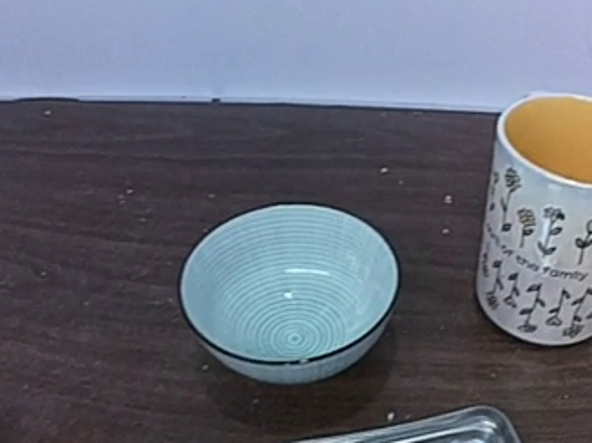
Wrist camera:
Tell me the distance from the camera to the point at column 377, row 132. (Unit: cm) No need to be exact. Tell me briefly. Roughly 51 cm from the viewpoint.
does the camera sit more than 10 cm from the point at column 574, row 264
True or false? true
How far does the point at column 270, row 245 sit from the point at column 574, row 264 (cm)? No need to be exact. Tell me briefly. ~17 cm
how far away is the point at column 200, row 15 from the camera in this shot
(Unit: cm) No need to be exact. Answer in a sentence. It's about 56 cm away.
What's the z-distance of the point at column 477, row 143 from the camera (cm)? No need to be exact. Tell me briefly. 49 cm, roughly.
Depth check: is the point at column 270, row 245 in front of the point at column 471, row 15 from the camera's point of view? True or false? true
please estimate depth for the point at column 252, row 416
(Unit: cm) No need to be exact. Answer in a sentence. The depth is 31 cm.
